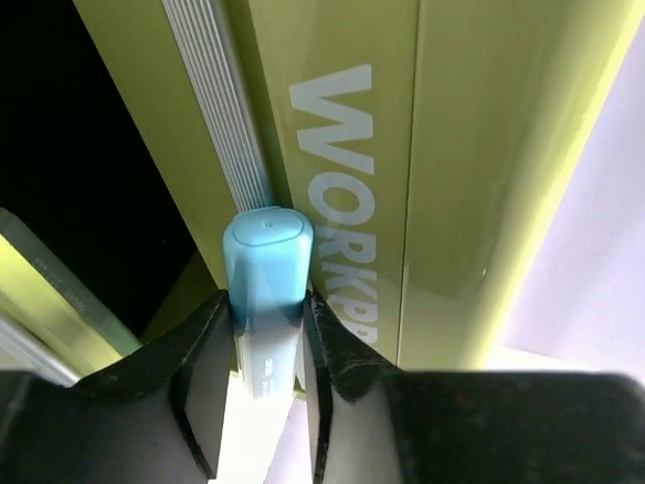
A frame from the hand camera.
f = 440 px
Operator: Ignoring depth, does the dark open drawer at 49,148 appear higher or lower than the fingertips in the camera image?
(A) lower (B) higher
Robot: (B) higher
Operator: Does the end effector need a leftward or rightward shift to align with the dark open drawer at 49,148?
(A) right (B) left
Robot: (B) left
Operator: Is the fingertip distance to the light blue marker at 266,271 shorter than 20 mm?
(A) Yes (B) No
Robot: (B) No
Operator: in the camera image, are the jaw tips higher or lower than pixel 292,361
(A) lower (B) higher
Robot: (B) higher
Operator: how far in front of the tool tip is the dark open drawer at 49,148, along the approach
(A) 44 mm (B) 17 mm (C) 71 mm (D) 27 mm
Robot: (C) 71 mm
